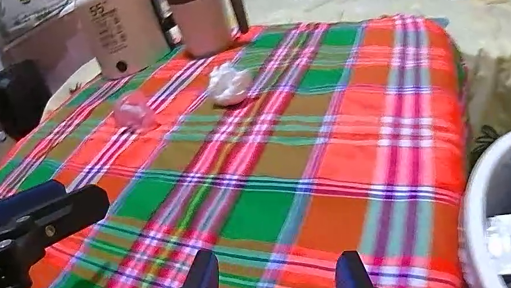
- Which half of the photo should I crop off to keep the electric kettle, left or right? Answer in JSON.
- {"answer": "right"}
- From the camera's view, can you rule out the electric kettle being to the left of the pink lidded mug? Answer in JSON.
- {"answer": "no"}
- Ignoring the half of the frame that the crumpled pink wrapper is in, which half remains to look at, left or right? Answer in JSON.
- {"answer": "right"}
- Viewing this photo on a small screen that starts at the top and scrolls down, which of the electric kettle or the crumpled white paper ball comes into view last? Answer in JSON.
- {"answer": "the crumpled white paper ball"}
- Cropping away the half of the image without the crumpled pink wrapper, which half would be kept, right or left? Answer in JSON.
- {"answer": "left"}
